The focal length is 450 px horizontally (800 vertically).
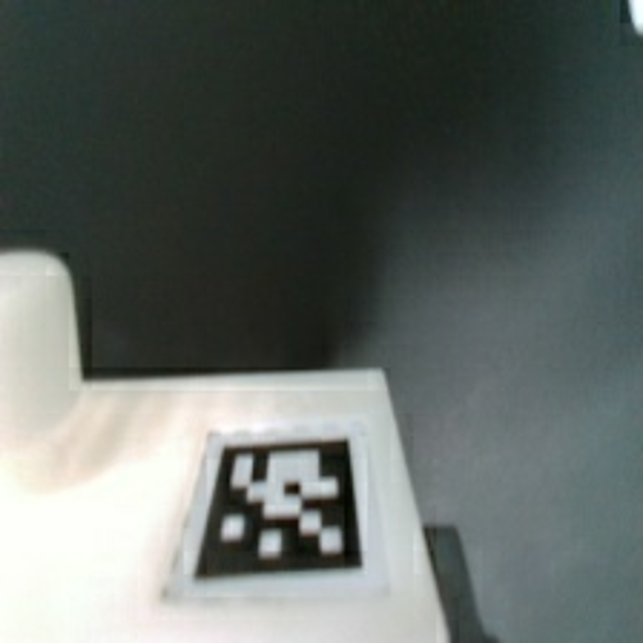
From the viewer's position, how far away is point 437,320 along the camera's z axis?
0.106 meters

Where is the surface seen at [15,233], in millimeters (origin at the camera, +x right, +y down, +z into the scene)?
(-68, -10, 99)

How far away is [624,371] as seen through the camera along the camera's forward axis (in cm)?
11.0

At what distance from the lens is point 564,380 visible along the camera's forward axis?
11.0 centimetres

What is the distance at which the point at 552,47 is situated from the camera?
0.095 metres

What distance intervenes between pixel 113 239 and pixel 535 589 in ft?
0.382

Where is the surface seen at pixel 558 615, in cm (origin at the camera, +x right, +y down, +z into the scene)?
(6.3, 4.6, 12.3)

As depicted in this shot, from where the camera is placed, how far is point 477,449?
4.45 inches

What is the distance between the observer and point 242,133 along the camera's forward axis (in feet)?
0.319

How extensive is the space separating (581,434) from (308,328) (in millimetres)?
69

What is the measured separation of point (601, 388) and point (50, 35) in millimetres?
131

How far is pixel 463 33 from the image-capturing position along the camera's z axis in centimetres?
9.4

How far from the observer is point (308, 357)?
0.351 ft

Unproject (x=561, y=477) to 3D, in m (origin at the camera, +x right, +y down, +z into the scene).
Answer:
(0.059, 0.023, 0.115)

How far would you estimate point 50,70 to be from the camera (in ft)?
0.306

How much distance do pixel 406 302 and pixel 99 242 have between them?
2.73 inches

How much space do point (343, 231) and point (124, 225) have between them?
4.8 centimetres
